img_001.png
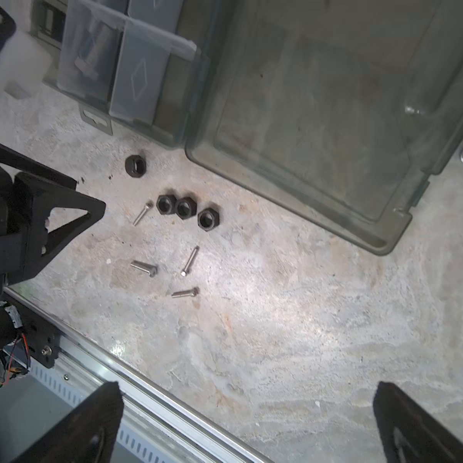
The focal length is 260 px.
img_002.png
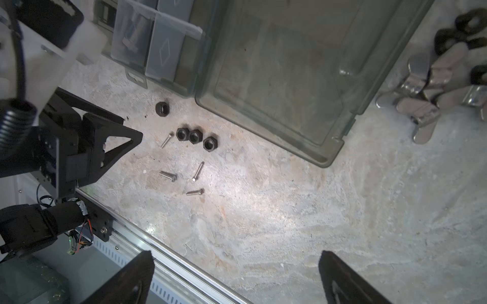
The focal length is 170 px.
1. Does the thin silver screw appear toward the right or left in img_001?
Left
